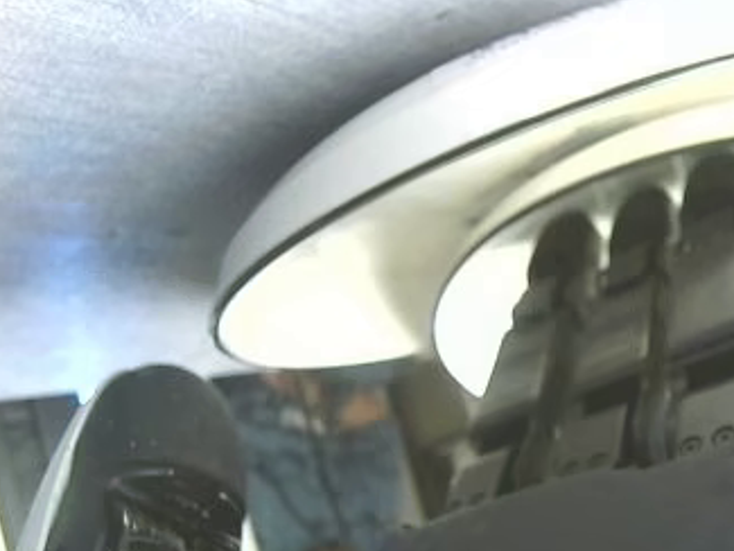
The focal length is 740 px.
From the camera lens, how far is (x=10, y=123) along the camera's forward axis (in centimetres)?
14.0

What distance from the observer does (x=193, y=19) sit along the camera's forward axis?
0.125 m

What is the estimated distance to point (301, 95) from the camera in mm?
150

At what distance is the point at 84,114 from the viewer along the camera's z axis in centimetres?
14.2

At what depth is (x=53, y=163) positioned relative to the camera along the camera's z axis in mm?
155

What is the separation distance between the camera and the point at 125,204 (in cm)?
17.6

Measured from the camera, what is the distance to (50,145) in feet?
0.488

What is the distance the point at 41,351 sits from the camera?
0.257 metres

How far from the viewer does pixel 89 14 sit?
0.120 meters

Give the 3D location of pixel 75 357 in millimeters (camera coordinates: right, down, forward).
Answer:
(-95, 29, 274)
